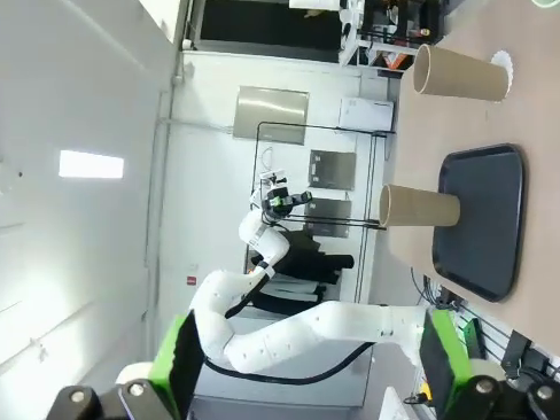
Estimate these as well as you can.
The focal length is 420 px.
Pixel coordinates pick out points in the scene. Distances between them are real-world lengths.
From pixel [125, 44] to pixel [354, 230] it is 3.2 metres.
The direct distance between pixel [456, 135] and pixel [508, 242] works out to 0.3 metres.
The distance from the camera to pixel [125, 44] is 3.3 metres.
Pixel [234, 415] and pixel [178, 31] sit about 5.1 metres from each other.
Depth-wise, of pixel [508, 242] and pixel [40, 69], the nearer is pixel [508, 242].
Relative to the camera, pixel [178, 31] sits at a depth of 4.5 metres.
